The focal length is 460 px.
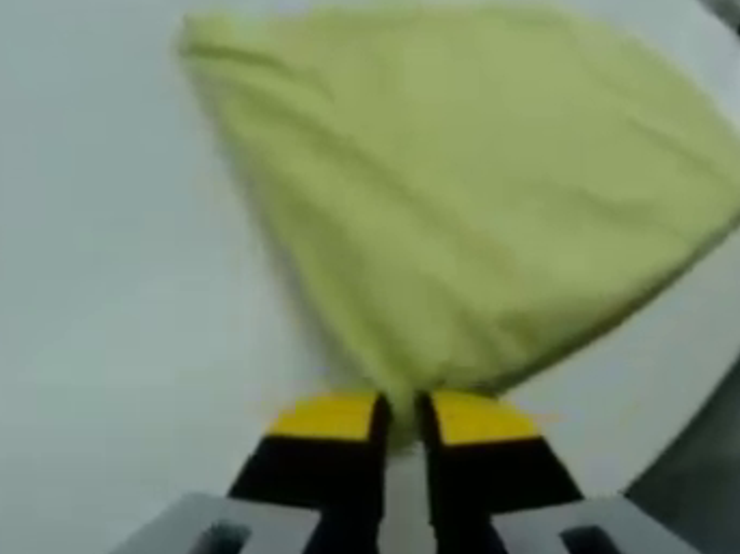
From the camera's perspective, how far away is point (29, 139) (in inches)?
5.86

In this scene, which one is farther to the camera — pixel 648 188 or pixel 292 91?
pixel 648 188

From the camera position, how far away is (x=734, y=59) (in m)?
0.461

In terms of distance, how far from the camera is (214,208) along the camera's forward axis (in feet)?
0.515

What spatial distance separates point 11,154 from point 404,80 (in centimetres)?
19.0

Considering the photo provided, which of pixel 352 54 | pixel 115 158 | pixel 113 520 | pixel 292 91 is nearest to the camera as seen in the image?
pixel 113 520

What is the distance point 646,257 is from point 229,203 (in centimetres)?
18.5

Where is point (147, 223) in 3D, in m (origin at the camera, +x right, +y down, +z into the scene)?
(-0.078, -0.016, 0.148)

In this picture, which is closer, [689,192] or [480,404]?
[480,404]

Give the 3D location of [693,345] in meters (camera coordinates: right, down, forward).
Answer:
(0.149, 0.039, 0.176)

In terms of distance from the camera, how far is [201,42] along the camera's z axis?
189mm

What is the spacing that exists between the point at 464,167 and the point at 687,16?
637 millimetres

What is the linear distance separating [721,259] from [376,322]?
8.41 inches

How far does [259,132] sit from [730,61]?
2.156ft

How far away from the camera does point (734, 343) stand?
0.598ft

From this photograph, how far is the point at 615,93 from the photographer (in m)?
0.268

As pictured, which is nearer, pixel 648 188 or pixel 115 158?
pixel 115 158

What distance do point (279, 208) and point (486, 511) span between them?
4.84 inches

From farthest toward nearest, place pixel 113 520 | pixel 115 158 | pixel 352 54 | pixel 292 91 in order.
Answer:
pixel 352 54 → pixel 292 91 → pixel 115 158 → pixel 113 520

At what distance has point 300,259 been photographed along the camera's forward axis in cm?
15.3

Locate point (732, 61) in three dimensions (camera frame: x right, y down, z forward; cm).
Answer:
(52.1, -28.5, 45.0)

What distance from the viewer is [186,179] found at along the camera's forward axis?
160 millimetres

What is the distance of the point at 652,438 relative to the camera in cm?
14.8
